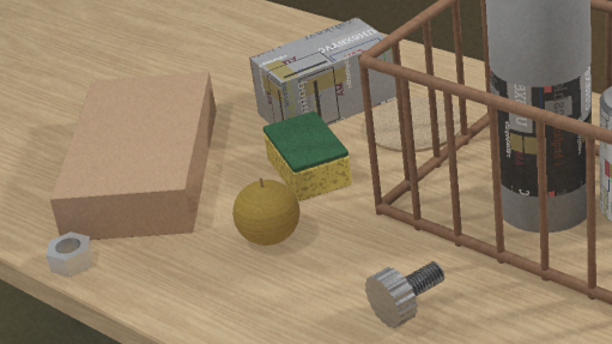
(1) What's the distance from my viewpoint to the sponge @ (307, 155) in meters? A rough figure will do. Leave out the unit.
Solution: 1.3
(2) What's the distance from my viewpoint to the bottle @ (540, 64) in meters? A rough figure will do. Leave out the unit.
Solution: 1.1
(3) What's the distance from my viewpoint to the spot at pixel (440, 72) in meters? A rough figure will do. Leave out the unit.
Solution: 1.5
